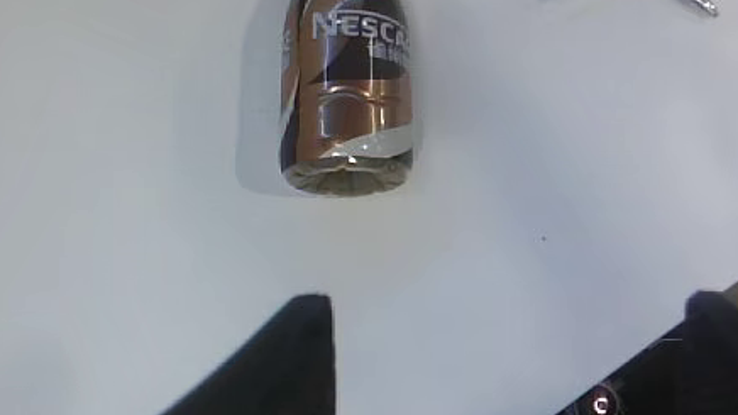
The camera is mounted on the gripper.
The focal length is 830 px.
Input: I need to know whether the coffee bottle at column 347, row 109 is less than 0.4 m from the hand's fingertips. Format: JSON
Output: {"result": true}
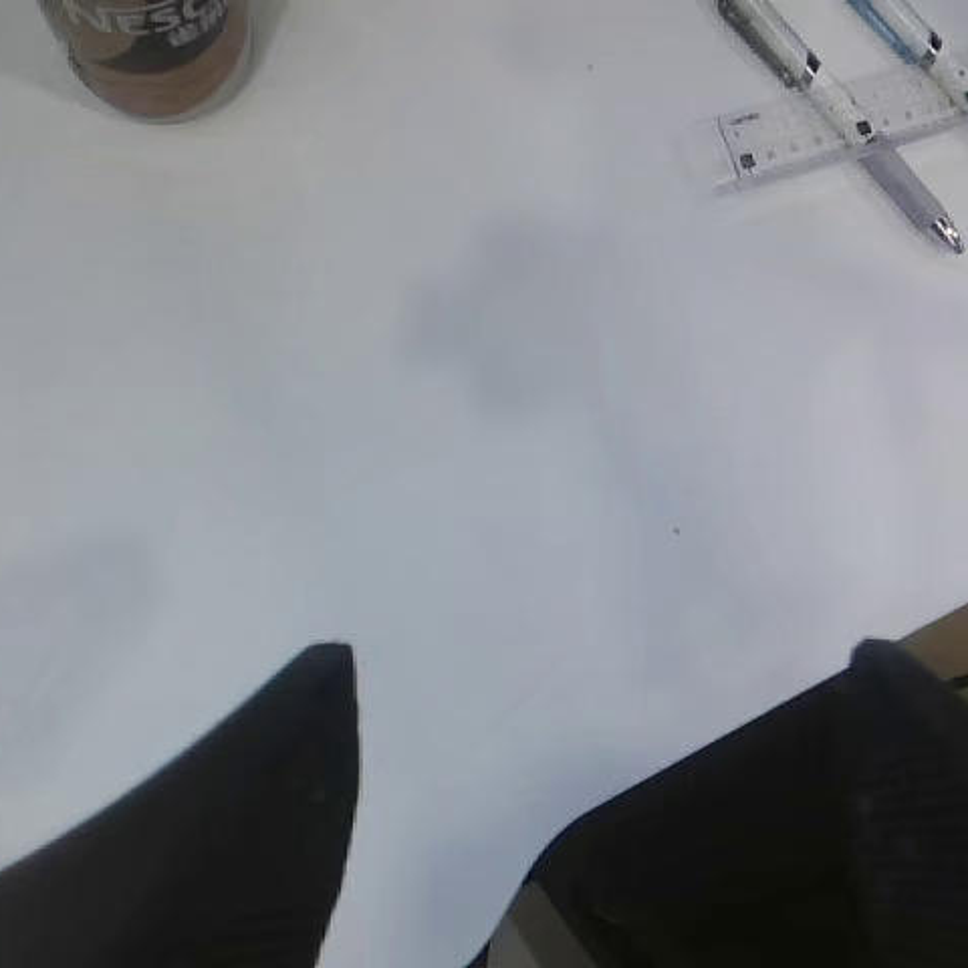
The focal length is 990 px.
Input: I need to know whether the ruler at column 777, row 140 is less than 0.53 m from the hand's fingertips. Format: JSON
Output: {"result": true}
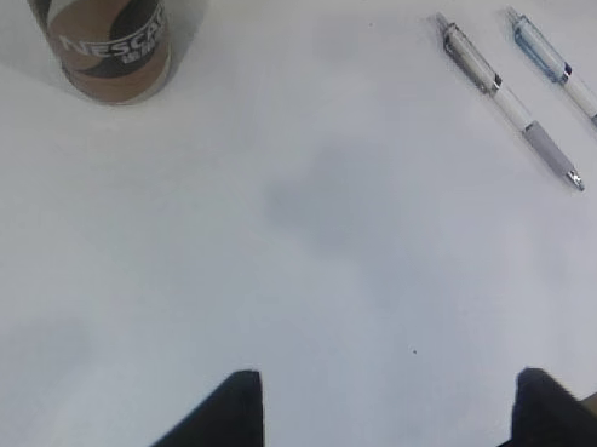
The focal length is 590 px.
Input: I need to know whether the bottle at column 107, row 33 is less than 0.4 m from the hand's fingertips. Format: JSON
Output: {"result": true}
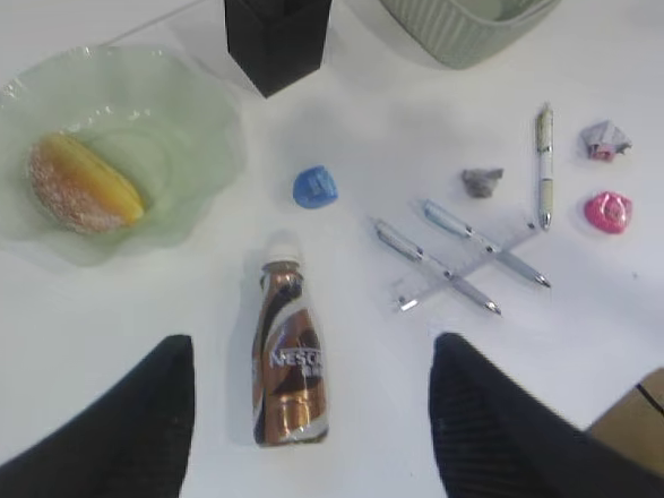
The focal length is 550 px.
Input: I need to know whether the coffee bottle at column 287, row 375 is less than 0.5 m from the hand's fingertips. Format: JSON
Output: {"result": true}
